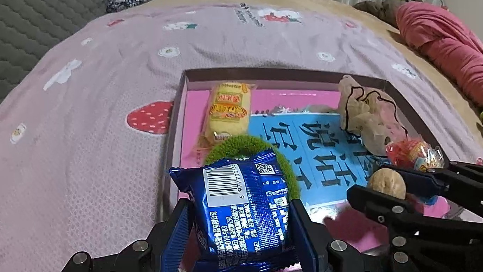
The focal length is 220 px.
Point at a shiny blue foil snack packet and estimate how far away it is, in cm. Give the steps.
Pixel: (240, 200)
Edge pixels: (194, 225), (288, 208)
Span in pixels = sqrt((288 - 194)**2 + (225 - 208)**2) = 96 px
Real span ~ 4.9 cm
Distance from the camera = focal length * real span / span in pixels = 220 * 4.9 / 96 = 11.2 cm
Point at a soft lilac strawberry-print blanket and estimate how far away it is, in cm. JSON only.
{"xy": [60, 176], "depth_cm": 15.8}
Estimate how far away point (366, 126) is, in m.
0.189
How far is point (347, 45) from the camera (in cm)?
40.4
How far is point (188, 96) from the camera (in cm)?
24.3
